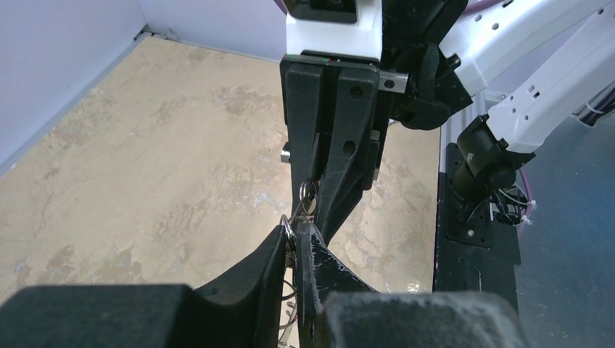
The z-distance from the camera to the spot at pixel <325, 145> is 19.5 centimeters.
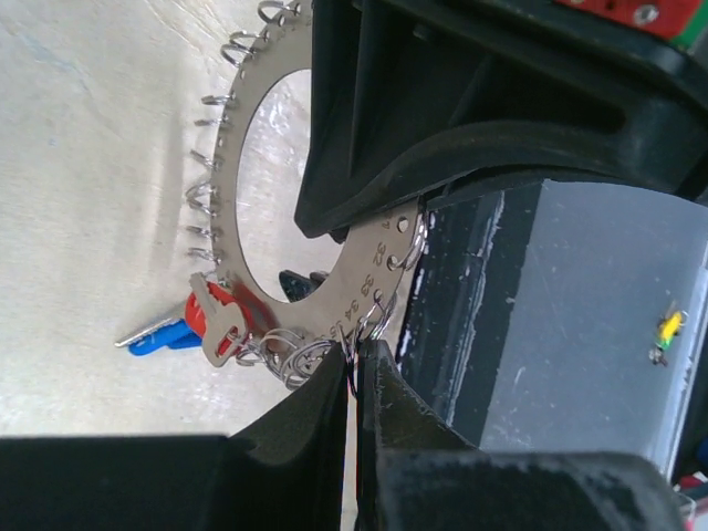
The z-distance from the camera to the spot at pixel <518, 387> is 42.3 centimeters.
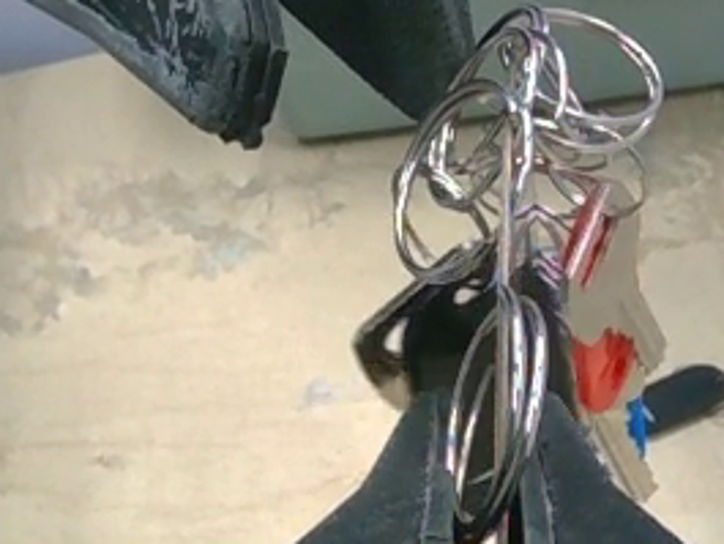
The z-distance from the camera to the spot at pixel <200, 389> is 52.7 centimeters.
